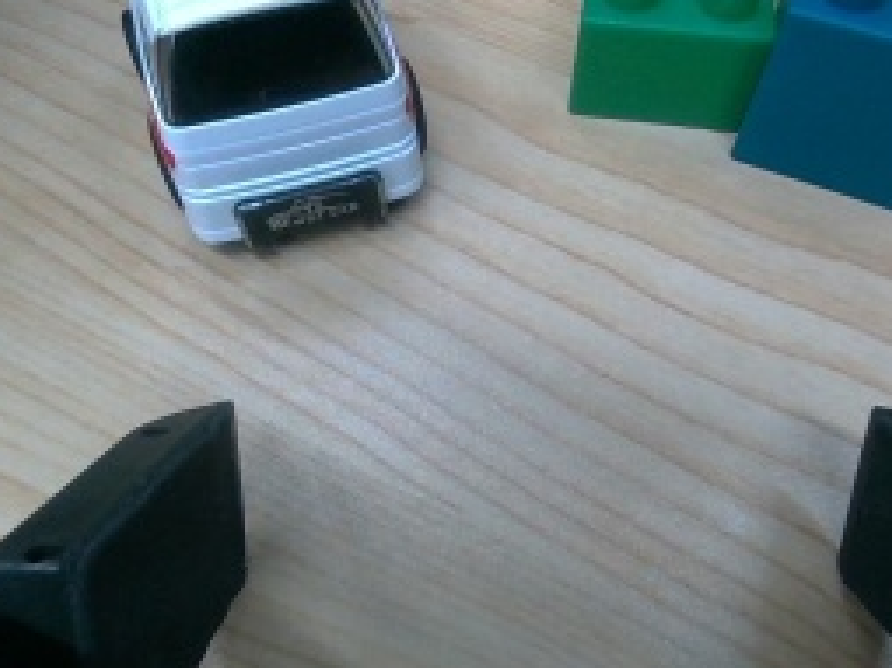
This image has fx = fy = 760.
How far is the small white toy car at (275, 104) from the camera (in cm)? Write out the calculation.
Actual span ≈ 3.8 cm
Endpoints: (152, 133), (410, 73)
Span in pixels = √((410 - 152)² + (133 - 73)²) = 265 px
Distance from the camera = focal length · actual span / span in pixels = 760 · 3.8 / 265 = 10.9 cm
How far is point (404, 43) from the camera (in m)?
0.151
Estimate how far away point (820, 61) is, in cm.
11.5
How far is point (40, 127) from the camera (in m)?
0.140
